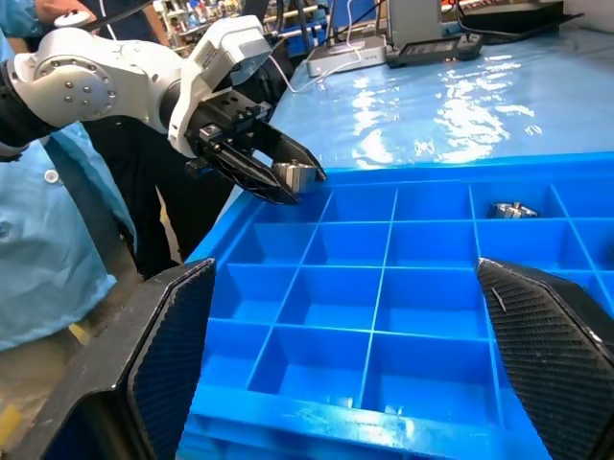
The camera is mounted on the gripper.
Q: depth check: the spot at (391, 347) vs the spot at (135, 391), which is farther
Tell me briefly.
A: It's the spot at (391, 347).
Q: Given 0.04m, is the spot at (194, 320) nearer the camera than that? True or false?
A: False.
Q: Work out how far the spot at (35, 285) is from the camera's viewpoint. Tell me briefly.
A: 0.60m or so.
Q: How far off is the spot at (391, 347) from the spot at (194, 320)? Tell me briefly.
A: I'd say 0.14m.
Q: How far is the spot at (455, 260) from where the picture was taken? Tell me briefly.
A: The camera is 0.26m from the spot at (455, 260).
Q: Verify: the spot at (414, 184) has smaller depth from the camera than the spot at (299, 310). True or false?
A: False.
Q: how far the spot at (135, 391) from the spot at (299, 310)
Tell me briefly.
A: Looks like 0.19m.
